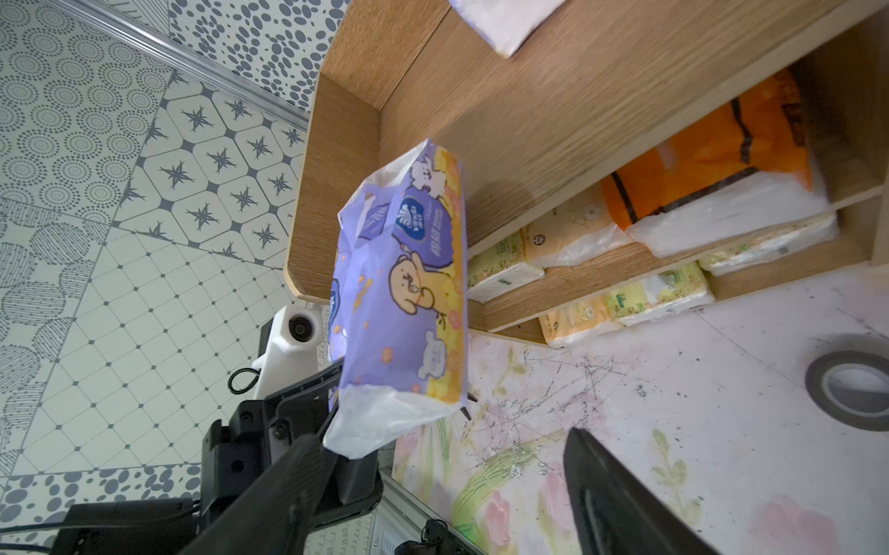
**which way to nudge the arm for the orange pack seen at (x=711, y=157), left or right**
right

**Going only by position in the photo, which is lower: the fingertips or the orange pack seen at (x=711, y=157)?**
the fingertips

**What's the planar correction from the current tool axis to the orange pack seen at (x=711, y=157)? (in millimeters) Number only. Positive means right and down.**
[152, -63]

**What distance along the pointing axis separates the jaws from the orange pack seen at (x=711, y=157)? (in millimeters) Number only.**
122

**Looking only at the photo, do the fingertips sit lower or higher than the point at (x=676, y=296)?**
lower

